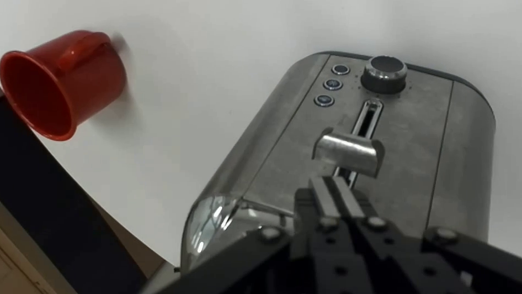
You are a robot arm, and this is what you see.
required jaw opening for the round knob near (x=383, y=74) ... 26 mm
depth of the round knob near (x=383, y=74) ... 248 mm
